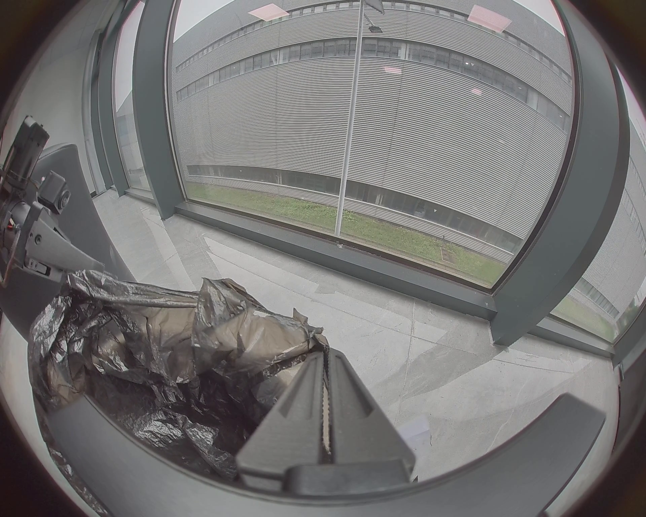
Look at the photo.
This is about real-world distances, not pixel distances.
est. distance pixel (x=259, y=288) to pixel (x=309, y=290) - 13.4 centimeters
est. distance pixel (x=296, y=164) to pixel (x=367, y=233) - 29.2 centimeters
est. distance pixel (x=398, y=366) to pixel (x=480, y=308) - 30.8 centimeters
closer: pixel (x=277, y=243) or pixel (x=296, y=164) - pixel (x=296, y=164)
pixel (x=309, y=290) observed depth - 45.7 centimeters
